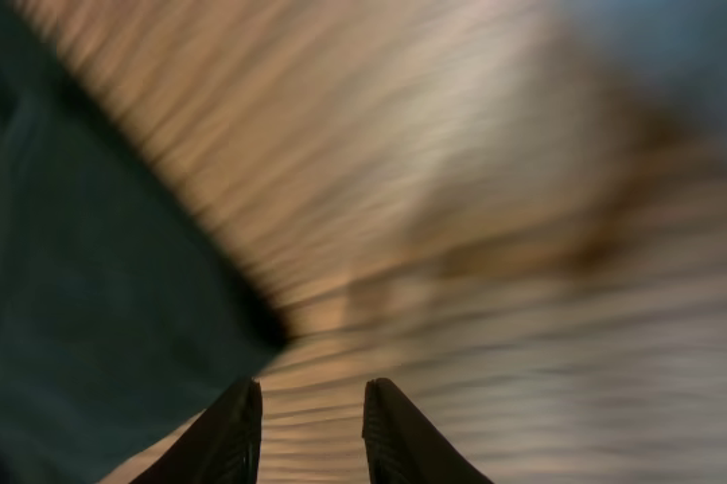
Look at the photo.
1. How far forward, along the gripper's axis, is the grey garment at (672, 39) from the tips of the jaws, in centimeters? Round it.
approximately 1 centimeter
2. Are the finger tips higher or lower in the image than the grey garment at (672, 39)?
lower
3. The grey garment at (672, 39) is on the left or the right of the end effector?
right
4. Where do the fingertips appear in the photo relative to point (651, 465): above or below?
above
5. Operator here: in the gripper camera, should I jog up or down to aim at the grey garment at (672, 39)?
up
